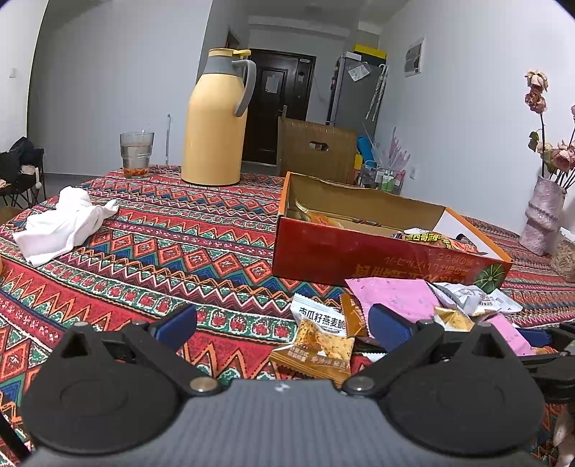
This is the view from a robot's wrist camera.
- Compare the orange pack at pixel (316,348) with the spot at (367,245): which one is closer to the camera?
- the orange pack at pixel (316,348)
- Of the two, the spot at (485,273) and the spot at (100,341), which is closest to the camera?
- the spot at (100,341)
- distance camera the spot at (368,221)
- 0.485 metres
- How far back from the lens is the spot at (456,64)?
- 1.174 metres
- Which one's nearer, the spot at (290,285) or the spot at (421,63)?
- the spot at (290,285)
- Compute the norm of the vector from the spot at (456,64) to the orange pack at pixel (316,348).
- 1.900 metres
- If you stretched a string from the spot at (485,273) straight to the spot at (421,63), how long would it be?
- 2.212 metres
